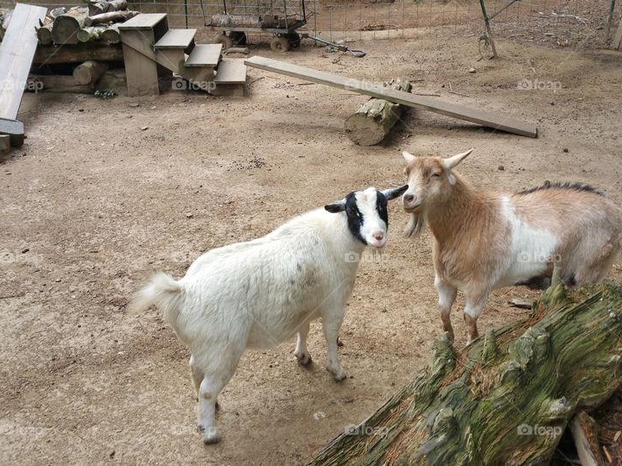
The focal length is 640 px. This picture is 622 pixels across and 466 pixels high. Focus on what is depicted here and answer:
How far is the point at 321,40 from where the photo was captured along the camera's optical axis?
540 inches

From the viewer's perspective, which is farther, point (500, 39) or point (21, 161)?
point (500, 39)

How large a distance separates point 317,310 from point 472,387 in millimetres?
1455

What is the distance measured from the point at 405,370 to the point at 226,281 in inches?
66.5

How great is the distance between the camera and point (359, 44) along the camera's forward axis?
14171mm

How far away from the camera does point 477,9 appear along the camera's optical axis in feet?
53.6

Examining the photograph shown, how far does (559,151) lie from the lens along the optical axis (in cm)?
849

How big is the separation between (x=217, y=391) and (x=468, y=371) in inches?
65.5

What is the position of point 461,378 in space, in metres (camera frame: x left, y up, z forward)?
(-0.87, -0.84, 3.62)

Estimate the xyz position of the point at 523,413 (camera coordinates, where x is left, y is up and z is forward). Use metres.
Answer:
(-1.21, -1.03, 3.56)

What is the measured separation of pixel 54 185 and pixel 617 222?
6.65 m

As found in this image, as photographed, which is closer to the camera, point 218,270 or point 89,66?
point 218,270

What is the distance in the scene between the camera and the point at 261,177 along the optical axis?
324 inches

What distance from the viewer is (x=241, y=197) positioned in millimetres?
7730

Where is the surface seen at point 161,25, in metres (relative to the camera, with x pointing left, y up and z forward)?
(2.71, 3.80, 11.83)

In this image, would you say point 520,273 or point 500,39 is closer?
point 520,273

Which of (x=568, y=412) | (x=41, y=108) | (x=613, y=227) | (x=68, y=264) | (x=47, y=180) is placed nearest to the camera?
(x=568, y=412)

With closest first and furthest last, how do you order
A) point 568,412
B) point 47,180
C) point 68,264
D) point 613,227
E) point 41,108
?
point 568,412 → point 613,227 → point 68,264 → point 47,180 → point 41,108

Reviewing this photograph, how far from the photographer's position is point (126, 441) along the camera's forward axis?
4.42m

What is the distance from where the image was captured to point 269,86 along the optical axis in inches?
457

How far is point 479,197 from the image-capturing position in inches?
193

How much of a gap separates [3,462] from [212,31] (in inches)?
479

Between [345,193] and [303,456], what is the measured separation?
13.0 ft
